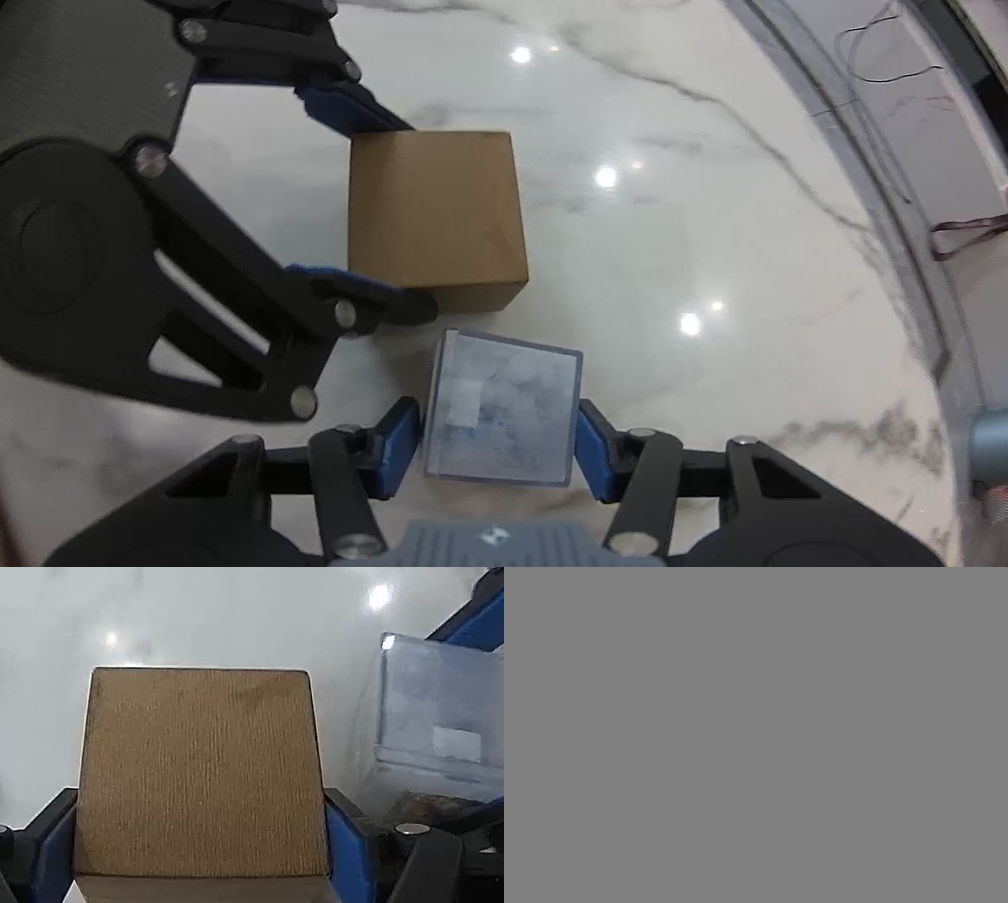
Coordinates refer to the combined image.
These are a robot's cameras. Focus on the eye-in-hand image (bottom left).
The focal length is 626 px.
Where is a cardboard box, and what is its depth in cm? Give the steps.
Pixel: (200, 779)
Endpoints: (77, 793), (323, 798)
Span in the image = √((323 - 77)² + (798 - 793)²) = 246 px
True span ≈ 5.4 cm
Distance from the camera = focal length · true span / span in the image = 626 · 5.4 / 246 = 13.7 cm
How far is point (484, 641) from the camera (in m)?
0.18
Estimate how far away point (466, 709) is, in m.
0.17
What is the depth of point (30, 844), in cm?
10.5
